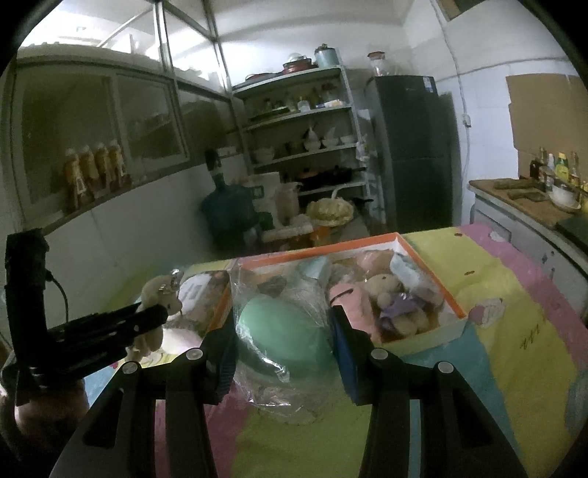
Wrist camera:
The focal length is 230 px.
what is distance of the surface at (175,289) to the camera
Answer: about 19.6 centimetres
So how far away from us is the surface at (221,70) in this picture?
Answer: about 172.0 centimetres
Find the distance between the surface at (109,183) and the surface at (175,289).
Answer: about 61.2 centimetres
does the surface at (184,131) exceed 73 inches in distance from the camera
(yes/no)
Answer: no
